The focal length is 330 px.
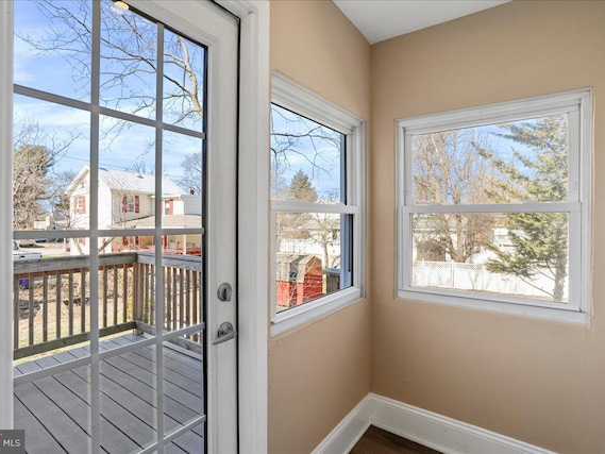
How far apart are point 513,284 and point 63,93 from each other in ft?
7.29

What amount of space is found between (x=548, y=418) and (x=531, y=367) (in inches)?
10.2

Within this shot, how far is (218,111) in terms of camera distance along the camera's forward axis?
1.19 metres

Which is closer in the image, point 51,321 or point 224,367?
point 51,321

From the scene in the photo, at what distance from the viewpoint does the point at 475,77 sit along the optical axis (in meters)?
1.92

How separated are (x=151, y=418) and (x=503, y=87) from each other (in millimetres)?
2238

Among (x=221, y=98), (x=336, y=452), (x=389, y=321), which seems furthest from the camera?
(x=389, y=321)

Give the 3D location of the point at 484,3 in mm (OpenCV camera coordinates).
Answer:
(991, -1221, 1838)

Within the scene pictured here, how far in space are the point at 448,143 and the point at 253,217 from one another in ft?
4.79

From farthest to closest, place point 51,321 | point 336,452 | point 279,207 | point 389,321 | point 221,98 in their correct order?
1. point 389,321
2. point 336,452
3. point 279,207
4. point 221,98
5. point 51,321

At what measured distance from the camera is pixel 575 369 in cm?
171

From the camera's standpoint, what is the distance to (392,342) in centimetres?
219

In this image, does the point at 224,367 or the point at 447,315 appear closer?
the point at 224,367

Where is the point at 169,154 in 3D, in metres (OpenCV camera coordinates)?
(-0.43, -0.24, 1.06)

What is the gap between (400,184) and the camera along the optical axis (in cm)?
219

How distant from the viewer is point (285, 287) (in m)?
1.60

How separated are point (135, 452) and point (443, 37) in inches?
97.4

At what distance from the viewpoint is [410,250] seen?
7.23 feet

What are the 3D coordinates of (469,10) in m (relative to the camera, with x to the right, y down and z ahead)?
(0.94, -1.22, 1.89)

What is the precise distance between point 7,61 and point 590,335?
2.44m

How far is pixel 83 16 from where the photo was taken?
841 millimetres

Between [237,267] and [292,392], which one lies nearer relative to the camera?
[237,267]

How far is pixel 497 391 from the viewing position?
1.89m
